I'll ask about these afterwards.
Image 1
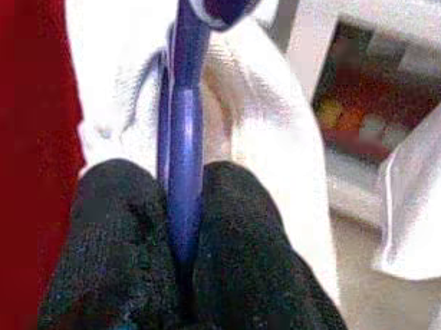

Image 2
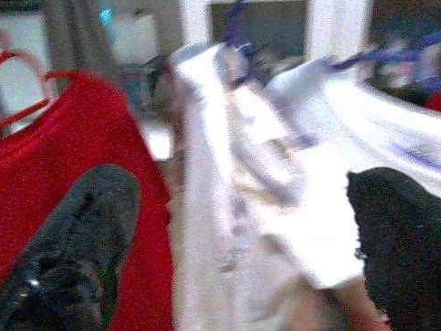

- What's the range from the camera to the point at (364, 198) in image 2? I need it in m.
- The range from the camera to the point at (364, 198) in image 2 is 0.097 metres.
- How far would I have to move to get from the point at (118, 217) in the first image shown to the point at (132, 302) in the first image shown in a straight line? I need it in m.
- Between the point at (118, 217) in the first image shown and the point at (132, 302) in the first image shown, the distance is 0.014 metres.
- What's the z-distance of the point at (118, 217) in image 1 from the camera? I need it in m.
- Relative to the camera, the point at (118, 217) in image 1 sits at a depth of 0.072 metres.
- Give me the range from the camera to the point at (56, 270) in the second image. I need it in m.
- From the lens, the point at (56, 270) in the second image is about 0.062 metres away.
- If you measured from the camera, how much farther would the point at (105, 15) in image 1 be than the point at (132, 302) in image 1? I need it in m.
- The depth of the point at (105, 15) in image 1 minus the depth of the point at (132, 302) in image 1 comes out to 0.058 metres.
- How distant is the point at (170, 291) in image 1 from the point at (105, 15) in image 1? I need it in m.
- As the crow flies, the point at (105, 15) in image 1 to the point at (170, 291) in image 1 is 0.071 metres.
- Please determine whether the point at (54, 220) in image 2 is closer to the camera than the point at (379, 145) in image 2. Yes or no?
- yes
